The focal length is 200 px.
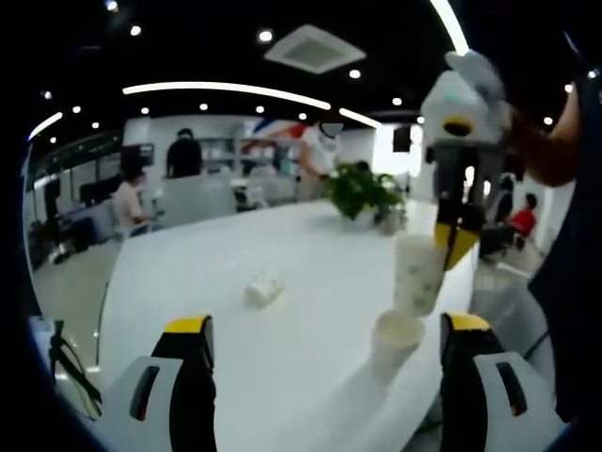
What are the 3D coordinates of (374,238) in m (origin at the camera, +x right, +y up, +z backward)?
(0.229, -0.029, -0.843)

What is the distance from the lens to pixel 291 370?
0.263 metres

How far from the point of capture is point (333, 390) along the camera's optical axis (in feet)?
0.755

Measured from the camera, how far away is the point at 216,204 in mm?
1079

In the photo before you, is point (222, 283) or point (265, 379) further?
point (222, 283)

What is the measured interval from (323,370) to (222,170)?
523.6 cm

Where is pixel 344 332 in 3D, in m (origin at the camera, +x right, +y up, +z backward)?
(0.045, -0.194, -0.350)

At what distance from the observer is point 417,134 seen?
15.698 ft

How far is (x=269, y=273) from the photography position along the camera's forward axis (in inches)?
17.27

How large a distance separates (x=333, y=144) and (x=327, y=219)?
91.9cm

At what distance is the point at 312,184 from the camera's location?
64.06 inches

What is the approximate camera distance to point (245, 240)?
2.515 ft

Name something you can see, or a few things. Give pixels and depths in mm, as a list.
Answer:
- potted plant (362, 193): 829 mm
- white paper cup (419, 273): 180 mm
- white table (235, 273): 531 mm

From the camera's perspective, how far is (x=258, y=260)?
2.023 ft

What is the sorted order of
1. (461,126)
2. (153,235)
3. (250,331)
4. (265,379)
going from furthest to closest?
(153,235), (250,331), (265,379), (461,126)

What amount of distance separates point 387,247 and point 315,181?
1022 millimetres

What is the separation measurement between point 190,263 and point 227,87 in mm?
3608

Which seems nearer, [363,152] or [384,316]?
[384,316]
